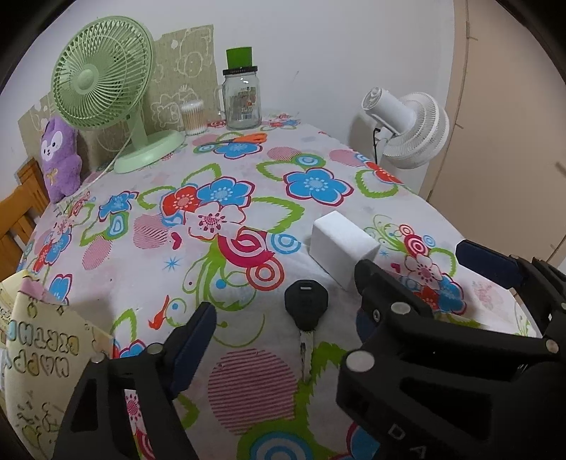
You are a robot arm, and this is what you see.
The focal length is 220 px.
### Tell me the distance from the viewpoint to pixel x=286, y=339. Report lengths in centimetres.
13.5 cm

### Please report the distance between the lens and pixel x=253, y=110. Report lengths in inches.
14.8 in

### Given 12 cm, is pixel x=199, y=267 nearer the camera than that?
no

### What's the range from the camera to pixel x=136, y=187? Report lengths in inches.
10.7 in

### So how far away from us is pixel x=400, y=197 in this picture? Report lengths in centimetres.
23.8 cm

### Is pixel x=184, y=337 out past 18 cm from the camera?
no

